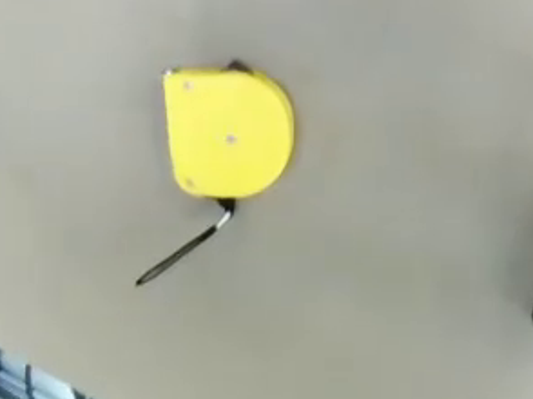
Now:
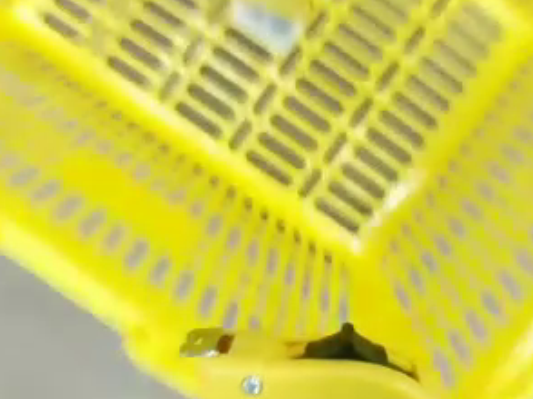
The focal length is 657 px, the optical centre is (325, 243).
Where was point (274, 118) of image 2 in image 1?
out of view
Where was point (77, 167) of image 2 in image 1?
out of view
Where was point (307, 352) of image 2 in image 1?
on the gripper
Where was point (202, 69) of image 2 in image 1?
out of view
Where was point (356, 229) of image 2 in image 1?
out of view
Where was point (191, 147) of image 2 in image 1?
out of view
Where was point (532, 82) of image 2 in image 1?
out of view
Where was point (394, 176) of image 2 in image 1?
out of view
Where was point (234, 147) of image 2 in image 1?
out of view
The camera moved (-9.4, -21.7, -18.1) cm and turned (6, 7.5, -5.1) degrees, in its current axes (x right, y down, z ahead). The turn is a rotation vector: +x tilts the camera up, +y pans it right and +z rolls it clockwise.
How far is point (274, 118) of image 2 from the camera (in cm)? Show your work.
Match in image 1: out of view, so can't triangulate
Estimated depth ≈ 40.1 cm
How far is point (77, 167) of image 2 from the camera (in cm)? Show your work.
Match in image 1: out of view, so can't triangulate
Estimated depth ≈ 29.4 cm
